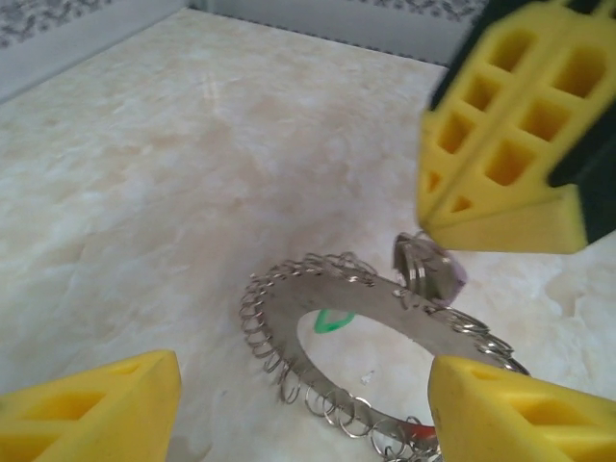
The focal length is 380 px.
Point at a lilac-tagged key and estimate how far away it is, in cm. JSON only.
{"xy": [428, 272], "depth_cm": 12.3}
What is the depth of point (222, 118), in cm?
44.7
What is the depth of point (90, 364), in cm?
25.2
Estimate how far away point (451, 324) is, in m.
0.128
